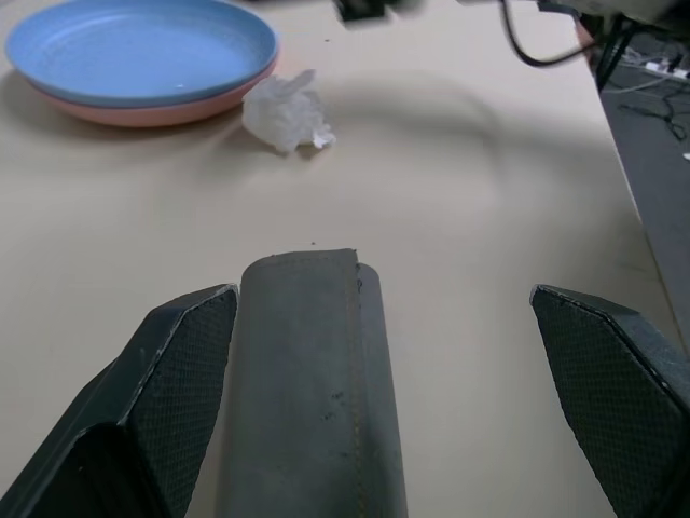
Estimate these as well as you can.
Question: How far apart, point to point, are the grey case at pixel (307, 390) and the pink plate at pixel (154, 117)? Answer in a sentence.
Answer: The 3D distance between the grey case at pixel (307, 390) and the pink plate at pixel (154, 117) comes to 227 mm.

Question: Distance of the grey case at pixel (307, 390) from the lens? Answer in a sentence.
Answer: The range from the camera to the grey case at pixel (307, 390) is 147 mm.

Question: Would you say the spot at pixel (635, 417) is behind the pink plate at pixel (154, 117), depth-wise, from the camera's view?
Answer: No

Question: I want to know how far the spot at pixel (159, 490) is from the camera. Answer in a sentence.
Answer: In camera coordinates, the spot at pixel (159, 490) has a depth of 63 mm.

